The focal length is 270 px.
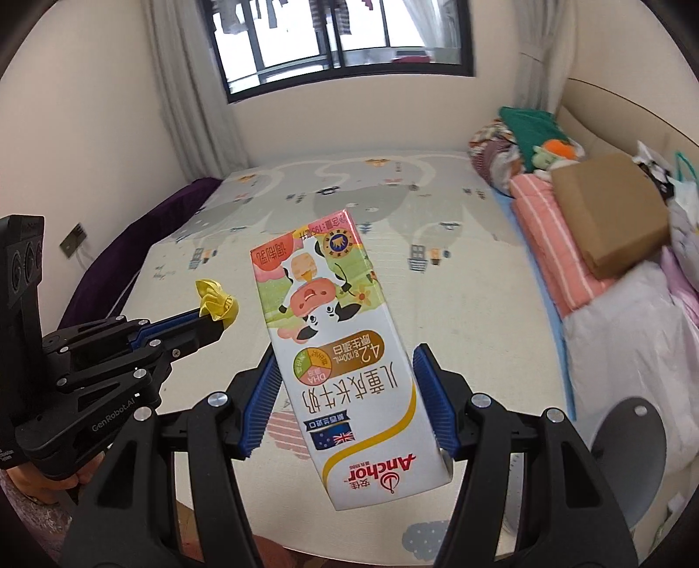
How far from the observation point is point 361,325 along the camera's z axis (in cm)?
10.6

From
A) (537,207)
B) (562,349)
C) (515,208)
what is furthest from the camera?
(515,208)

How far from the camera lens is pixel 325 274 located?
11.8 cm

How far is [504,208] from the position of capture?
94.3 cm

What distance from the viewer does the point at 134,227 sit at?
101.9 centimetres

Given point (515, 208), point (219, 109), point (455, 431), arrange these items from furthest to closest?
point (219, 109) → point (515, 208) → point (455, 431)

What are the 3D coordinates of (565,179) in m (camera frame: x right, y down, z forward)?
(0.668, -0.312, 0.580)

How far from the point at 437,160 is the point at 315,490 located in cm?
150.7

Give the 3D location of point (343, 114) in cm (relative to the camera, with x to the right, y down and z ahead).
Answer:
(-2.9, -96.8, 134.4)

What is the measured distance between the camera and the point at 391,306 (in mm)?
703

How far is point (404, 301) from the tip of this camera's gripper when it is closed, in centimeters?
59.6

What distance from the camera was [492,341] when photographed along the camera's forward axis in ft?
1.927

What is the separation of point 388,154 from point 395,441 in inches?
61.16

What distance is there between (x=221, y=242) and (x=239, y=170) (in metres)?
0.870

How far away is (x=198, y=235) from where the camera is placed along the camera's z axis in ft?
3.623

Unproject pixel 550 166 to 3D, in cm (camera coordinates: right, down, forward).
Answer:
(77.2, -44.0, 74.2)

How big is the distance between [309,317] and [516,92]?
1.680m

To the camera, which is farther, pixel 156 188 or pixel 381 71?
pixel 156 188

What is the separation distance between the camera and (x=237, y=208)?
1.218 metres

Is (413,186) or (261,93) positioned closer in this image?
(413,186)

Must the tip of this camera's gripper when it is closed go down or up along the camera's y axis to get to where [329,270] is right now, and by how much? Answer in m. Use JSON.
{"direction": "up", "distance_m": 0.041}

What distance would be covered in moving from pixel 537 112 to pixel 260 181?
1.555 m

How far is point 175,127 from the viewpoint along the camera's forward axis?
4.232ft

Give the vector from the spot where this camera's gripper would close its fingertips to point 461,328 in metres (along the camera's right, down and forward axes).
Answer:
(0.283, 0.081, 0.497)

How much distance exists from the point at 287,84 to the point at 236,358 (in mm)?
1524

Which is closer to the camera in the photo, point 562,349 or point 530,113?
point 562,349

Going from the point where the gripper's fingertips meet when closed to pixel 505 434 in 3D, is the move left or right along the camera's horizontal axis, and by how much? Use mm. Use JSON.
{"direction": "right", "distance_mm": 45}
